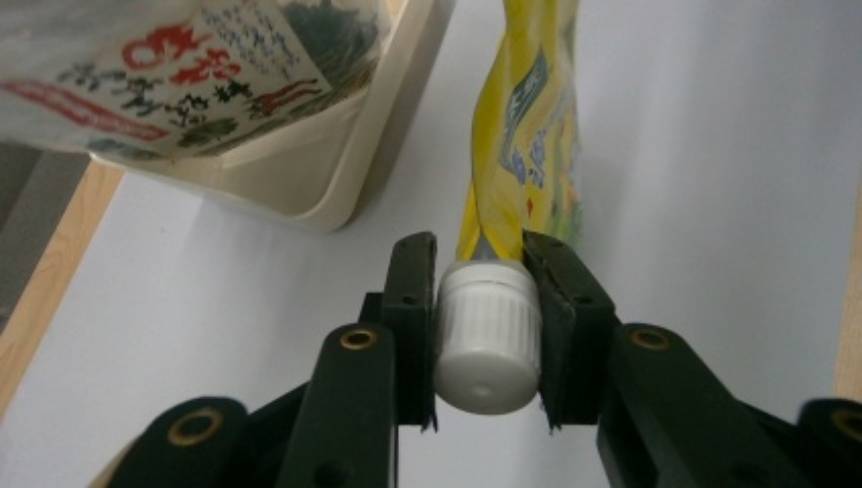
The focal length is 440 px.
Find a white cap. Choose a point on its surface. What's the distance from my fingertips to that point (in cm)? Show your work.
Where the fingertips would meet: pixel (468, 273), depth: about 11.4 cm
White cap: pixel (488, 316), depth: about 8.1 cm
Ahead = object depth - fingertip depth = 8.1 - 11.4 = -3.3 cm
Right of the fingertips: about 0.1 cm
Down from the fingertips: about 0.6 cm
Total distance = sqrt(ahead^2 + right^2 + down^2) = sqrt((-3.3)^2 + 0.1^2 + 0.6^2) = 3.4 cm
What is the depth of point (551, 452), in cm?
24.0
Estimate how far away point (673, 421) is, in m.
0.053
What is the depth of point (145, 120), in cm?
20.9
